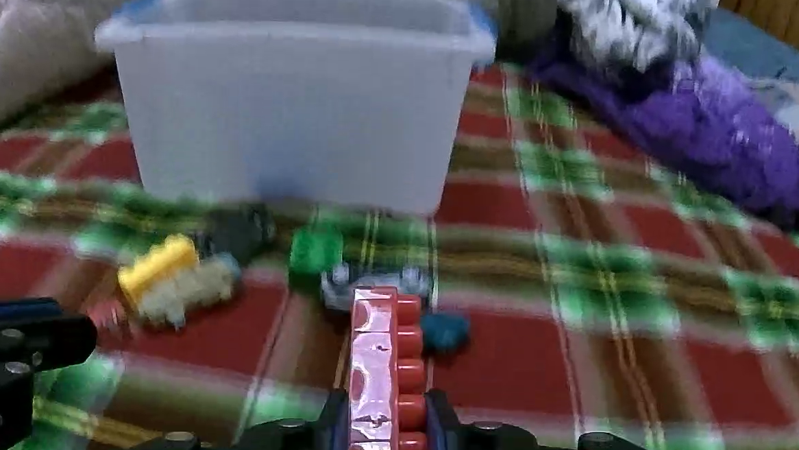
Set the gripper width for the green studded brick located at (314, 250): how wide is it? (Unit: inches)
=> 1.1 inches.
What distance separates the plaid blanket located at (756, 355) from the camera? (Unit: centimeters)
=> 27.8 centimeters.
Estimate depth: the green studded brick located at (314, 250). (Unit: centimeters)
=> 29.8 centimeters.
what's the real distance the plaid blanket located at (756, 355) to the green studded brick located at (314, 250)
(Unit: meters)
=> 0.302 meters.
